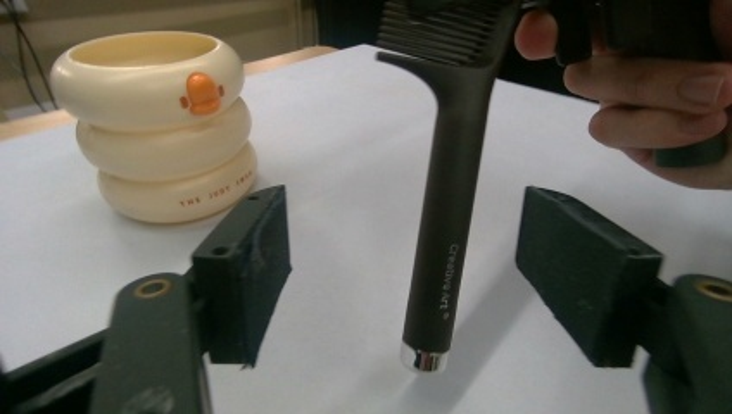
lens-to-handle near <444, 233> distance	5.2 in.
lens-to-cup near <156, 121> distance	7.8 in.
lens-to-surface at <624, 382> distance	6.7 in.
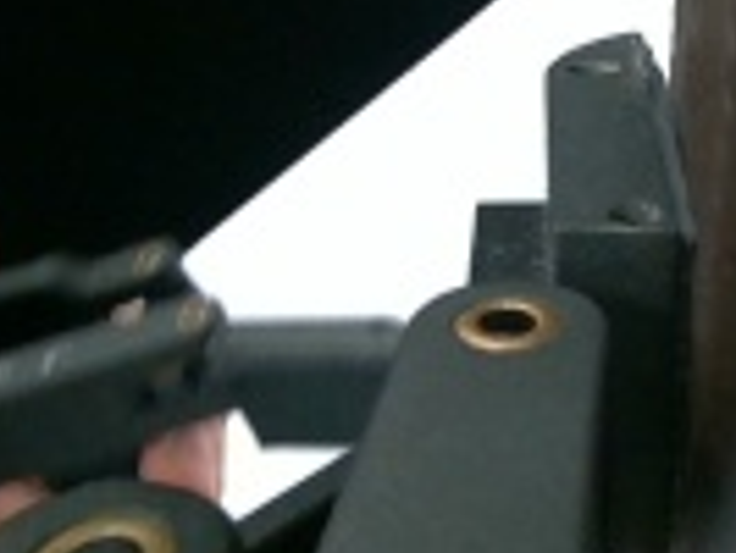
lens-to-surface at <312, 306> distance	17.5 in.
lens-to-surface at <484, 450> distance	2.5 in.
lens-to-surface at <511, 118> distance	17.8 in.
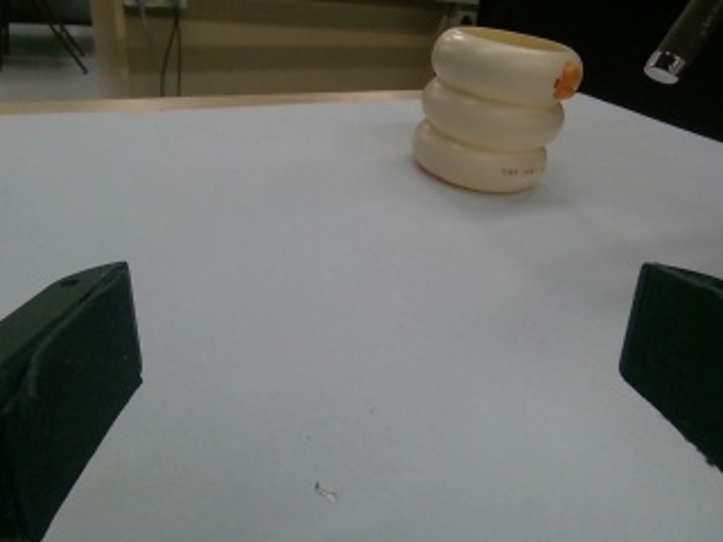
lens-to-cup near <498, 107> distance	13.1 in.
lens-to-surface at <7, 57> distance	109.0 in.
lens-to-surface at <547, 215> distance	13.9 in.
